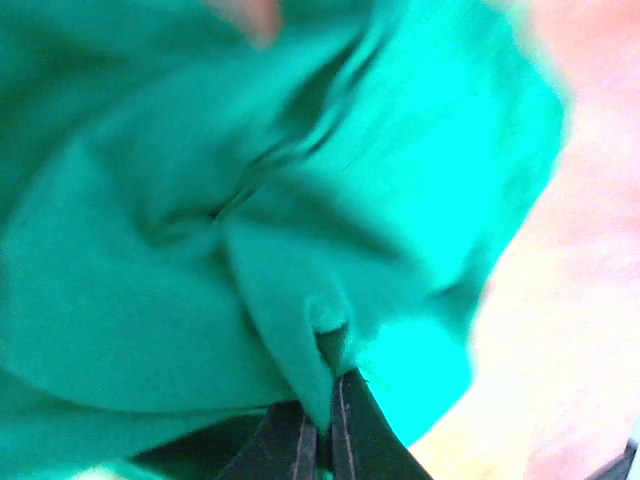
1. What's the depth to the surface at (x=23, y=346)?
About 5.1 in.
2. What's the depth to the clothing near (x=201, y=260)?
About 6.1 in.
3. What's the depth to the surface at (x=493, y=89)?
About 9.5 in.
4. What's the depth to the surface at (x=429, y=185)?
About 9.1 in.
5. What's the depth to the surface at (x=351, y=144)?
About 7.6 in.
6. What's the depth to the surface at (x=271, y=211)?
About 6.9 in.
